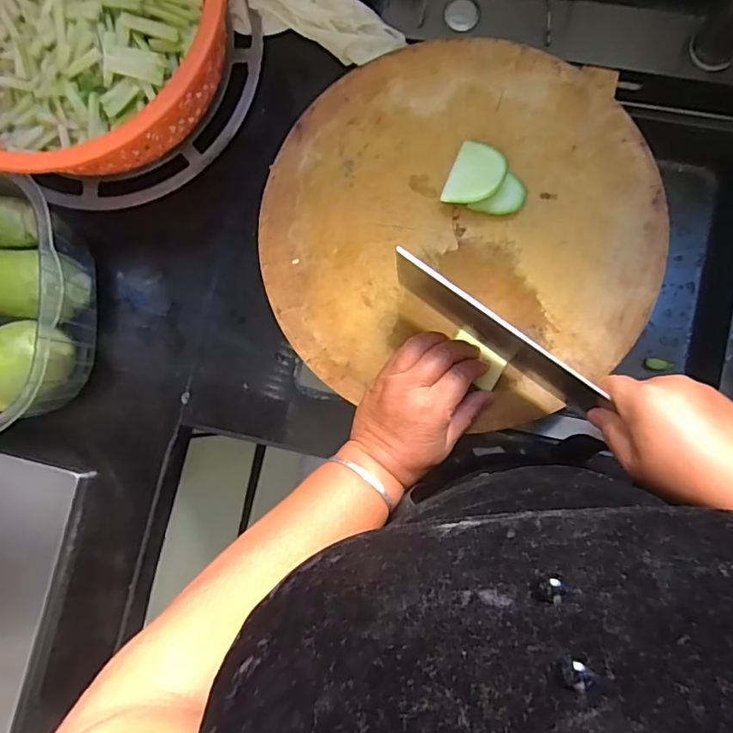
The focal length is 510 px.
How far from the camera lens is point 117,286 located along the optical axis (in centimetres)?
57.1

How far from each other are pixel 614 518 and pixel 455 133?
1.227 ft

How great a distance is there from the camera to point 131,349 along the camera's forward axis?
0.548m

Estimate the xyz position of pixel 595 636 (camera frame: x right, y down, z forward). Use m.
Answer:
(0.072, 0.085, 0.156)

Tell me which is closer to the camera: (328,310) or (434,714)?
(434,714)

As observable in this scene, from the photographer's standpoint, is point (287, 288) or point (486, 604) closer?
point (486, 604)

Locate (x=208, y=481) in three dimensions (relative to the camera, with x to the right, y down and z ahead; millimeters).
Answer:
(-241, 177, 812)

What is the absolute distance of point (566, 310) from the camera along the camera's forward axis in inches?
17.05

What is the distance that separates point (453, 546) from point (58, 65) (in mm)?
569

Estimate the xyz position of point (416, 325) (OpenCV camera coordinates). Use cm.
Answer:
(4.6, -3.6, 44.8)

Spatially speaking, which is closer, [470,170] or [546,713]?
[546,713]

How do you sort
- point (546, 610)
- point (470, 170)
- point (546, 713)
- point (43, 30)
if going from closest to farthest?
point (546, 713) < point (546, 610) < point (470, 170) < point (43, 30)

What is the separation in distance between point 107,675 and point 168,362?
32.1cm

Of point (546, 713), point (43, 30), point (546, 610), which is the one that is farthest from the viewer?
point (43, 30)

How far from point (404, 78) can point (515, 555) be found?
0.437 meters

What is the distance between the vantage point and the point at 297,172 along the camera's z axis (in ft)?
1.565

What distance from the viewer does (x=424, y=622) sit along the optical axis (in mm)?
170

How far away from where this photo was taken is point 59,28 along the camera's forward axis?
1.659 ft

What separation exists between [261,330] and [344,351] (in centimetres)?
11.5

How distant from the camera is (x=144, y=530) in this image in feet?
1.709

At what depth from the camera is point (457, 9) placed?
518mm

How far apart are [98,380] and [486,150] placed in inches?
17.33

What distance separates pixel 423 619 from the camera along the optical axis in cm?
17.0
